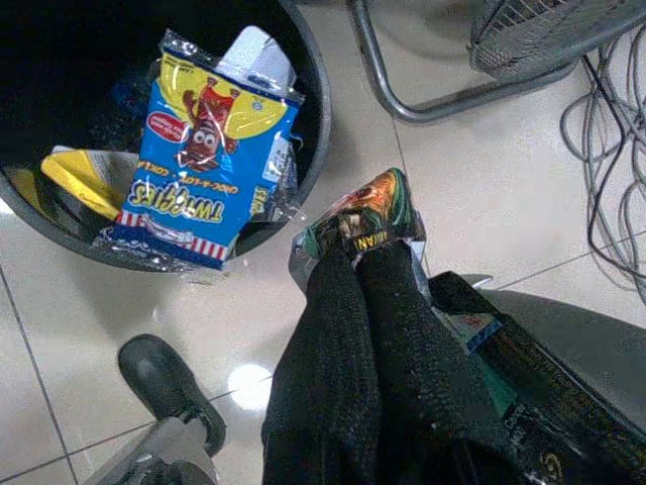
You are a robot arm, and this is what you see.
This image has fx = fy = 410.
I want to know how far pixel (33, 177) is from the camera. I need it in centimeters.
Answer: 31.9 cm.
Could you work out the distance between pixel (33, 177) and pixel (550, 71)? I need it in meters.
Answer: 0.775 m.
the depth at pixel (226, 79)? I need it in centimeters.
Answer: 31.5 cm.
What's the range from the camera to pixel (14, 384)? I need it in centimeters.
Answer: 50.4 cm.
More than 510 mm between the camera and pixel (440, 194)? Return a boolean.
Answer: True
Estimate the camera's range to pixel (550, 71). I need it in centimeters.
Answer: 70.6 cm.
